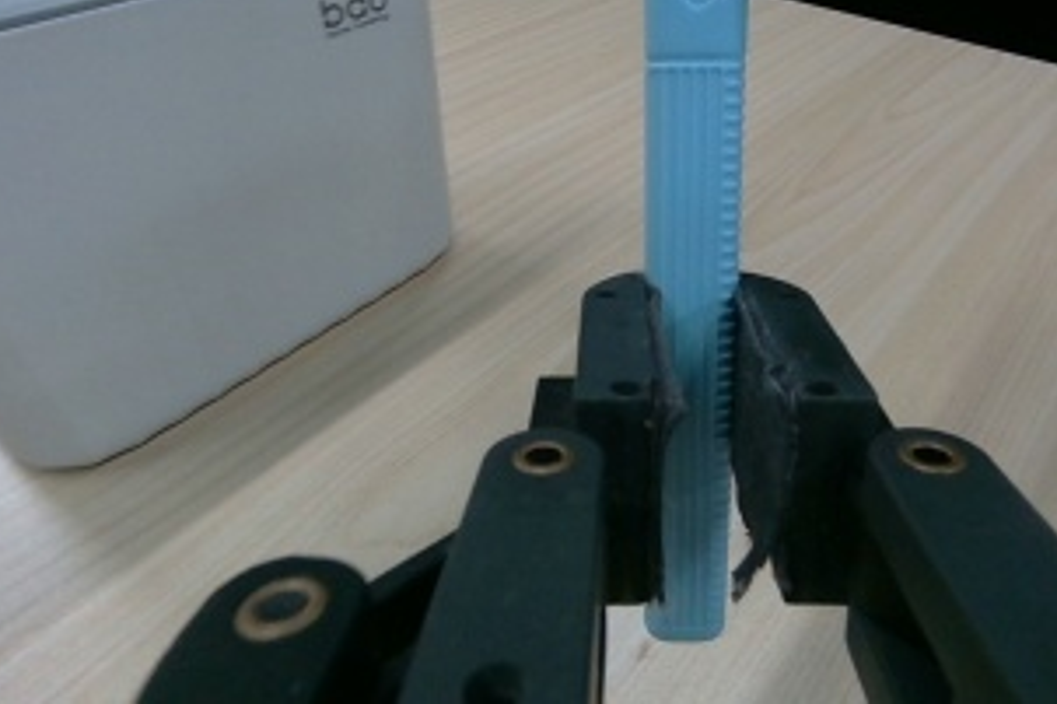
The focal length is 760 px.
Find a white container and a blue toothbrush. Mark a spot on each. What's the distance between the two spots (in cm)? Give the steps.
White container: at (169, 194), depth ≈ 17.9 cm
Blue toothbrush: at (698, 89), depth ≈ 8.5 cm
Offset in the image plane ≈ 11.7 cm
Depth offset = 17.9 - 8.5 = 9.4 cm
Straight-line distance = √(offset in the image plane² + depth offset²) = √(11.7² + 9.4²) = 15.0 cm
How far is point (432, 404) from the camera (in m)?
0.219
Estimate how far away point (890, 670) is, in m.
0.067
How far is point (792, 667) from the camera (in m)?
0.163
